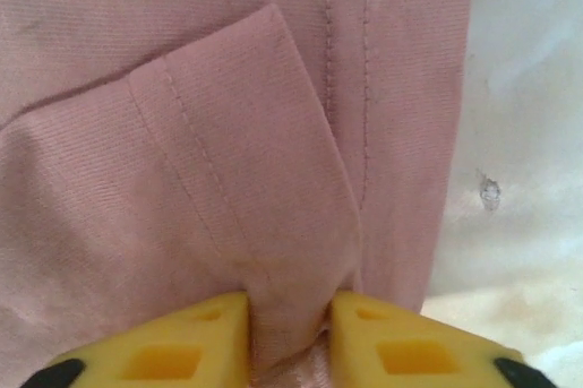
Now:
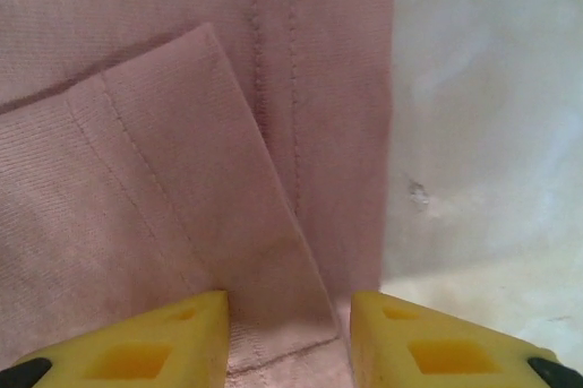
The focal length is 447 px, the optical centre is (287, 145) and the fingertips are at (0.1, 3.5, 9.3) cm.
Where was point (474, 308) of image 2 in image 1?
[544, 310]
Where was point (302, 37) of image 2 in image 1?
[376, 31]
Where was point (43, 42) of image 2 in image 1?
[113, 35]
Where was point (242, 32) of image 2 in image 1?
[315, 25]
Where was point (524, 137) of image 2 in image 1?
out of view
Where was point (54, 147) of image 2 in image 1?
[112, 130]
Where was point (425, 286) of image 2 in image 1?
[492, 287]
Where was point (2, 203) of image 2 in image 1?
[63, 189]
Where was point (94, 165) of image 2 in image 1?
[150, 151]
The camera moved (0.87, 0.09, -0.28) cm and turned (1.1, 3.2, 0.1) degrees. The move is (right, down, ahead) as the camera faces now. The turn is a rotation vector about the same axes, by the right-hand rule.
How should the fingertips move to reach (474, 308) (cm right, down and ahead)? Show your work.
In image 1: (544, 310)
Lens distortion: small
Corrected for the turn = (544, 310) rotated by (-1.1, -3.2, -0.1) degrees = (514, 314)
Parallax in x = 514 - 474 = 40 px
Pixels from centre = 514 - 287 = 227 px
Depth = (focal length * move right - pixels from centre * move ahead) / parallax = (447 * 0.87 - 227 * (-0.28)) / 40 = (388.89 - (-63.56)) / 40 = 452.45 / 40 = 11.3 cm
Right of the camera = (x - centre x) * depth / focal length = (474 - 287) * 11.3 / 447 = 4.7 cm
Down from the camera = (y - centre y) * depth / focal length = (308 - 145) * 11.3 / 447 = 4.1 cm
From the fingertips = (right, down, depth) - fingertips = (4.7, 4.1, 11.3) - (0.1, 3.5, 9.3) = (4.6, 0.6, 2.0) cm
Is that point where the fingertips would close? maybe
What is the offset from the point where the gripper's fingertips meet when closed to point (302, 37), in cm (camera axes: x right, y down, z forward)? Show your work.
In image 1: (376, 31)
Lens distortion: small
Corrected for the turn = (376, 31) rotated by (-1.1, -3.2, -0.1) degrees = (350, 41)
Parallax in x = 350 - 302 = 48 px
Pixels from centre = 350 - 287 = 63 px
Depth = (focal length * move right - pixels from centre * move ahead) / parallax = (447 * 0.87 - 63 * (-0.28)) / 48 = (388.89 - (-17.64)) / 48 = 406.53 / 48 = 8.5 cm
Right of the camera = (x - centre x) * depth / focal length = (302 - 287) * 8.5 / 447 = 0.3 cm
Down from the camera = (y - centre y) * depth / focal length = (37 - 145) * 8.5 / 447 = -2.1 cm
From the fingertips = (right, down, depth) - fingertips = (0.3, -2.1, 8.5) - (0.1, 3.5, 9.3) = (0.2, -5.6, -0.8) cm
Is that point where the fingertips would close? no
